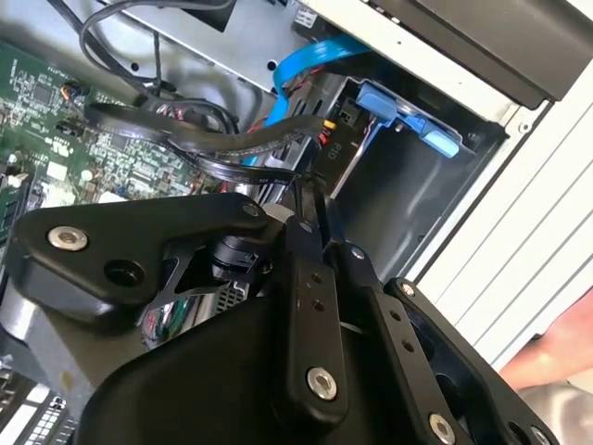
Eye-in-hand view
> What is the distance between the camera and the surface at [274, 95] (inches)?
around 8.0 inches
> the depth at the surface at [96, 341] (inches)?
around 2.6 inches
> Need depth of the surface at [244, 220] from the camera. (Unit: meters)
around 0.108 meters
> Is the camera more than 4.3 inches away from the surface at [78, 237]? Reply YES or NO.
NO
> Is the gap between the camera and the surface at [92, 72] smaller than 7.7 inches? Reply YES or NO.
NO
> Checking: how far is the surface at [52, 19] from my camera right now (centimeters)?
around 26.2 centimeters
